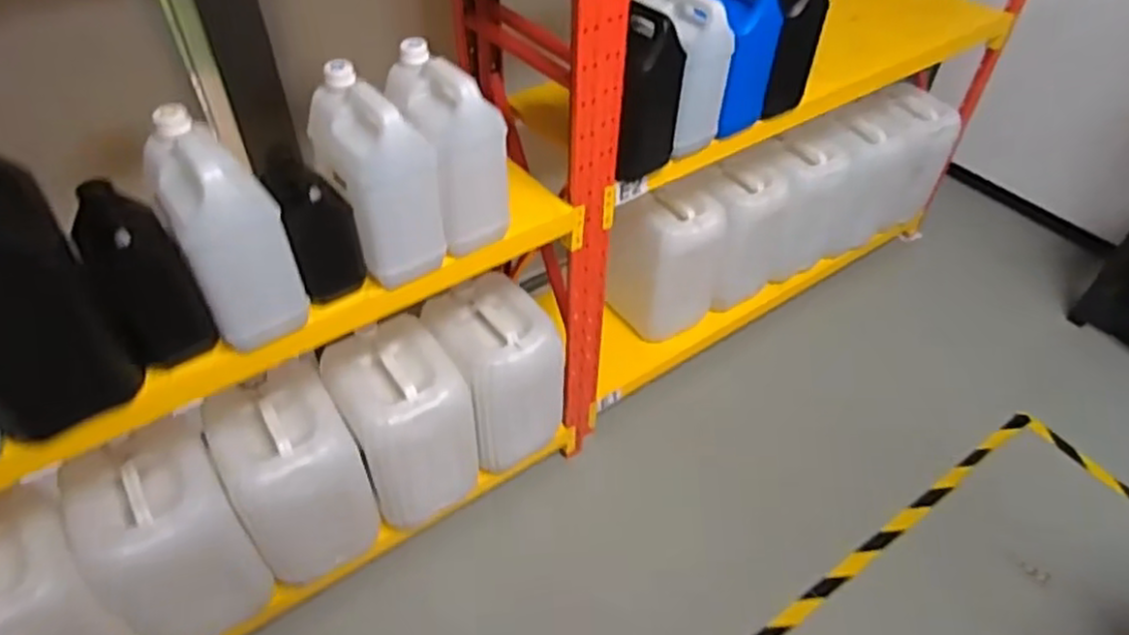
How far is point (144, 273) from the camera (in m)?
0.893
